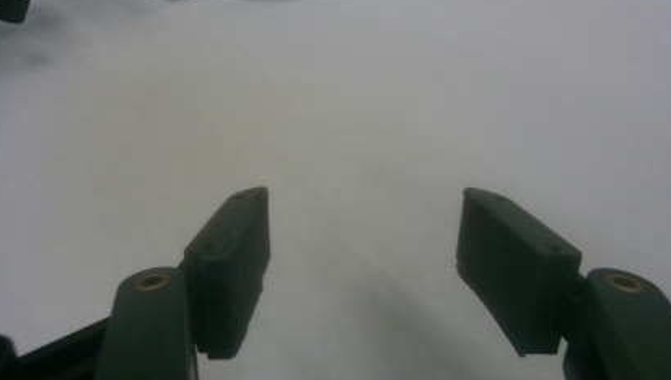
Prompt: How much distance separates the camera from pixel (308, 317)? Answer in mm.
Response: 143 millimetres.

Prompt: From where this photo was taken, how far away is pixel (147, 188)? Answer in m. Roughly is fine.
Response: 0.19 metres.

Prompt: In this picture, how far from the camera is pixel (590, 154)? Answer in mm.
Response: 184 millimetres.

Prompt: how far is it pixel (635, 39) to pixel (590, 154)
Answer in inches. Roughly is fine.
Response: 5 inches.

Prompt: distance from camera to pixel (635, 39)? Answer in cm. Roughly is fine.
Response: 24 centimetres.

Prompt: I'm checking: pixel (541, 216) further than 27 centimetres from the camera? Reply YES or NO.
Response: NO.

